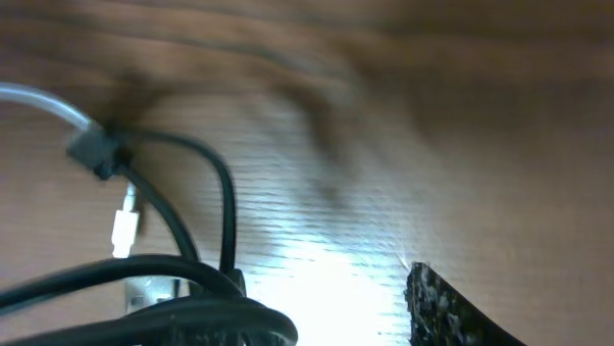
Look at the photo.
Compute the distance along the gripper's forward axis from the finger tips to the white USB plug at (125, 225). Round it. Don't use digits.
eight centimetres
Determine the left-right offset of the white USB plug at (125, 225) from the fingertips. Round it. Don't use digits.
eleven centimetres to the left
